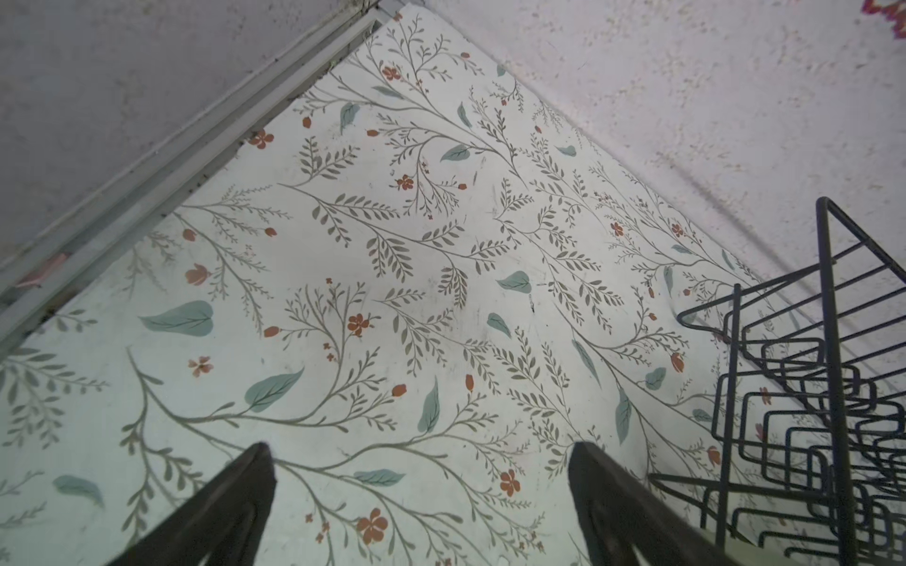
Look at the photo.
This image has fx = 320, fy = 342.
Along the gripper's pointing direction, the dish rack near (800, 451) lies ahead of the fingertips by 5.3 in.
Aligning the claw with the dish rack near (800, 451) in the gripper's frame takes 14.0 in to the right and 7.1 in down.
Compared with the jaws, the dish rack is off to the right.
